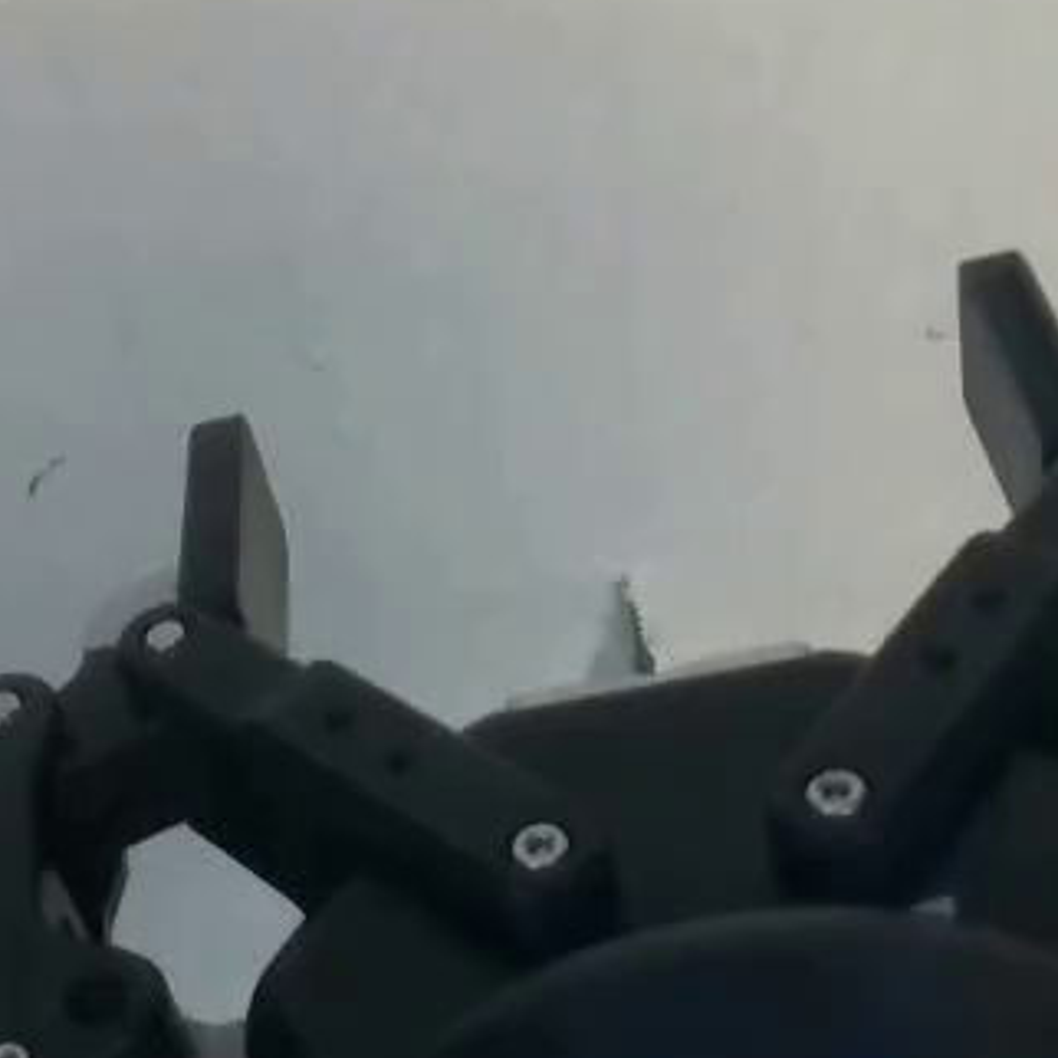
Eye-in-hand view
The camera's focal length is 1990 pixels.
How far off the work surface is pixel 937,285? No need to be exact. 0.00 metres
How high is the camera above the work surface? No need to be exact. 0.43 metres
